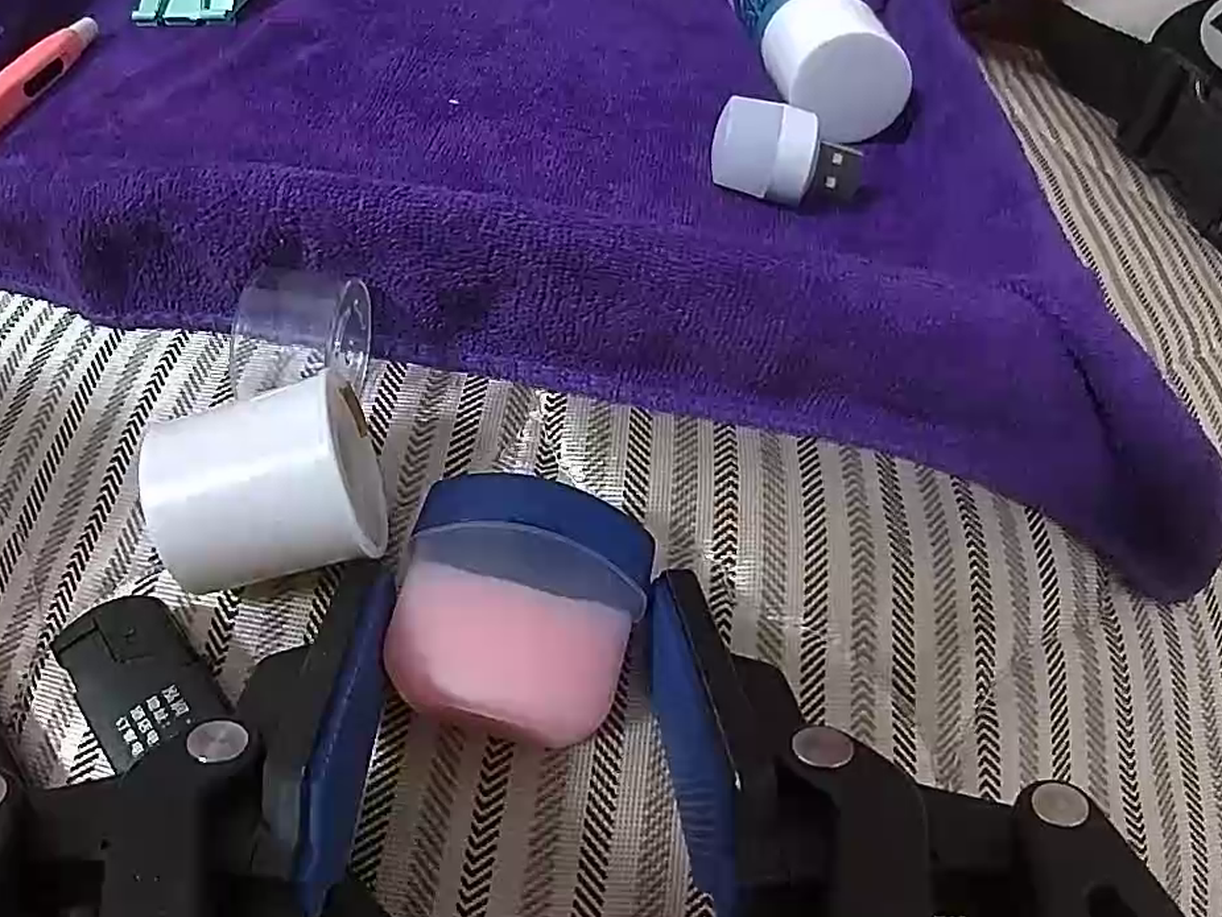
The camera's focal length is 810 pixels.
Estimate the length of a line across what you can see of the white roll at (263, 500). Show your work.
Actual span ≈ 2.7 cm
Endpoints: (230, 401), (288, 575)
Apparent span = √((288 − 230)² + (575 − 401)²) = 183 px
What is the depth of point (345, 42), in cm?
23.2
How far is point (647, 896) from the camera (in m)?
0.097
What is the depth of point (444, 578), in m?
0.109
